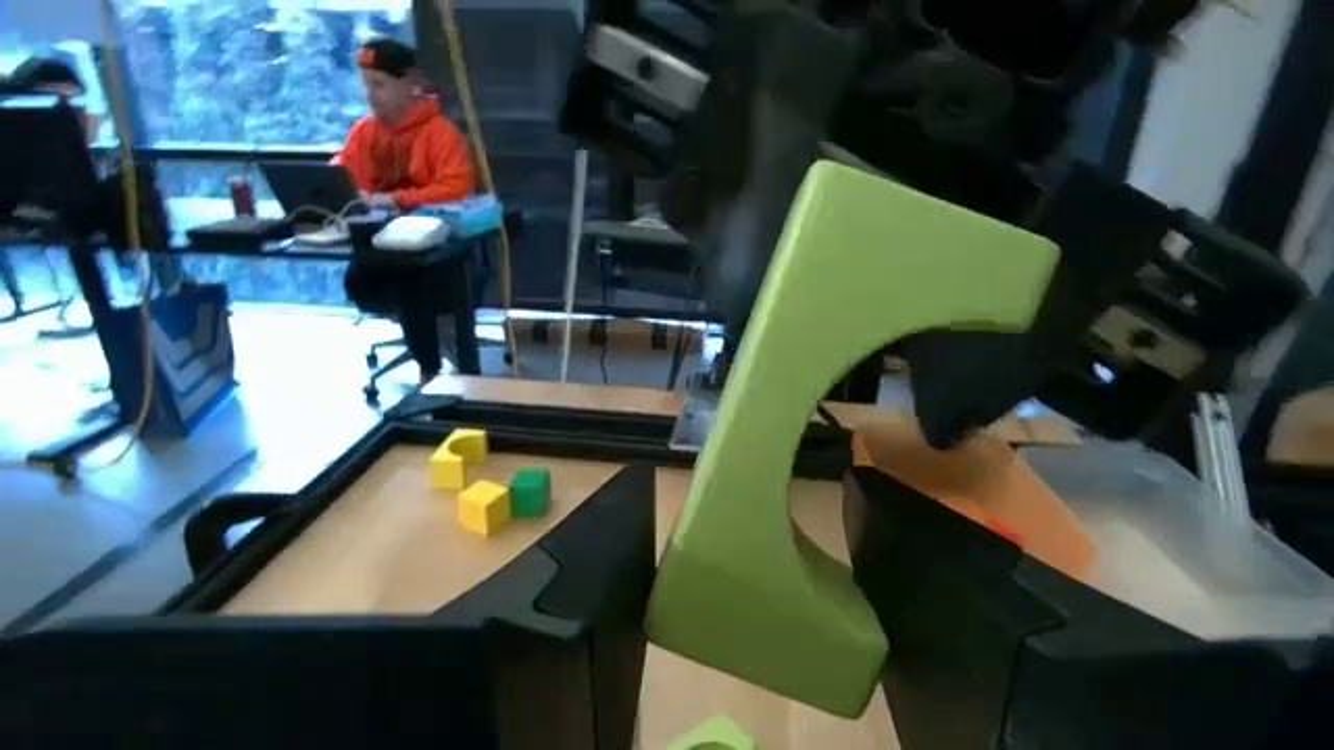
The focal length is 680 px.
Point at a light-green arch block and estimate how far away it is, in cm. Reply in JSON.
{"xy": [897, 263], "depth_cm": 8.0}
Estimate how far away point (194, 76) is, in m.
2.938
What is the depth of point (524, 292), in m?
3.287
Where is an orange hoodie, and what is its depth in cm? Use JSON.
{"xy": [405, 159], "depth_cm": 236.7}
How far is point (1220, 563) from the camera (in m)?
0.499
